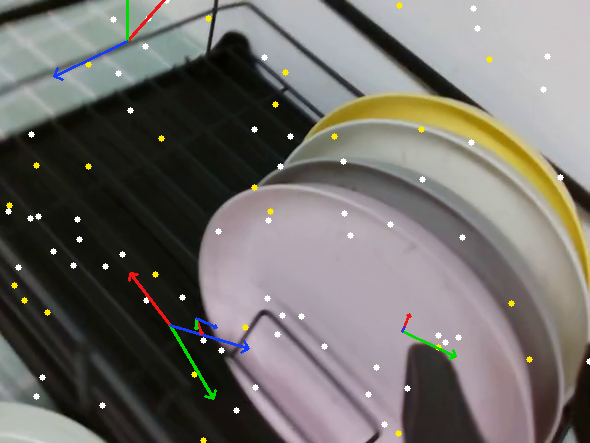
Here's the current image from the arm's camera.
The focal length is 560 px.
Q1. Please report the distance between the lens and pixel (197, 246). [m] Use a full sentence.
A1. The range from the camera to pixel (197, 246) is 0.411 m.

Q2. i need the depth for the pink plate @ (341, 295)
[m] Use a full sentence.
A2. The distance between the camera and the pink plate @ (341, 295) comes out to 0.283 m.

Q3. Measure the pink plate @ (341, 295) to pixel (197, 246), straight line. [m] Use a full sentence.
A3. The segment joining the pink plate @ (341, 295) and pixel (197, 246) has a length of 0.159 m.

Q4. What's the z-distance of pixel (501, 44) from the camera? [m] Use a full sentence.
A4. From where the picture was taken, pixel (501, 44) is about 0.409 m away.

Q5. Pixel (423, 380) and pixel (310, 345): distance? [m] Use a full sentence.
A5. The direct distance between pixel (423, 380) and pixel (310, 345) works out to 0.225 m.

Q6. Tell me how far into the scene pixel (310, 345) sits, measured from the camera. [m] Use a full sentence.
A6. In camera coordinates, pixel (310, 345) has a depth of 0.316 m.

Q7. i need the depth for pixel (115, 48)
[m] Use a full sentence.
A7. Pixel (115, 48) lies at roughly 0.513 m from the camera.

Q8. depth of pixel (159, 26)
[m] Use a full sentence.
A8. The distance between the camera and pixel (159, 26) comes out to 0.563 m.

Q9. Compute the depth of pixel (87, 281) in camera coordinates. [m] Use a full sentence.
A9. Pixel (87, 281) lies at roughly 0.372 m from the camera.

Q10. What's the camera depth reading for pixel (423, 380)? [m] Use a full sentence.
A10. From the lens, pixel (423, 380) is about 0.096 m away.

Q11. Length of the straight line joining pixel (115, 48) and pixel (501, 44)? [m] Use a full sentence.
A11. The real-world distance between pixel (115, 48) and pixel (501, 44) is approximately 0.331 m.

